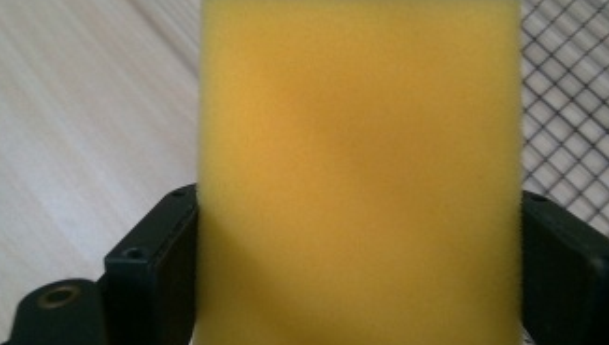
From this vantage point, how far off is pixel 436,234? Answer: Approximately 79 mm.
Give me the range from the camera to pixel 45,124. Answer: Approximately 235 mm.
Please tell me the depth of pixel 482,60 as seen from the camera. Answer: Approximately 80 mm.
